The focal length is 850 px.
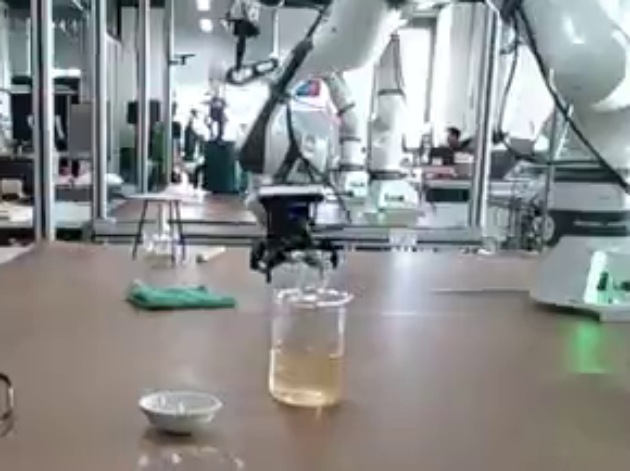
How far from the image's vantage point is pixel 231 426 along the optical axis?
0.698 metres

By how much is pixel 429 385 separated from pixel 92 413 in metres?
0.342

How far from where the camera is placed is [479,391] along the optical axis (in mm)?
844

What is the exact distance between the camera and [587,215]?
1.311 m

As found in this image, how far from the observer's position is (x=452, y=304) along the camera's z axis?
1.330m

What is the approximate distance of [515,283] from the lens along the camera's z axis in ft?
5.182

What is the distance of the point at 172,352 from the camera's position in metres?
0.943

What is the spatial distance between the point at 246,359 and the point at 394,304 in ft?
1.412

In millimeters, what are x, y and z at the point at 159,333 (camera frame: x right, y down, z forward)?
(-195, 123, 1045)

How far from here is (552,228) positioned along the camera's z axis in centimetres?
134.6

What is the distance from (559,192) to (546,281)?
0.134 m

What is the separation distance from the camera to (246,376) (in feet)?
2.830

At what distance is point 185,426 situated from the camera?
65.8 centimetres

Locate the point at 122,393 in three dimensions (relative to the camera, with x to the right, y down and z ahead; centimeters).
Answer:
(-18.1, 15.0, 77.3)

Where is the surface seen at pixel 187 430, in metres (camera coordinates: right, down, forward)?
(-0.101, 0.157, 0.661)

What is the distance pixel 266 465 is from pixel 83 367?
0.323 m

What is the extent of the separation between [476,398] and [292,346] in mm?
190

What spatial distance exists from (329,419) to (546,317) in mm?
614
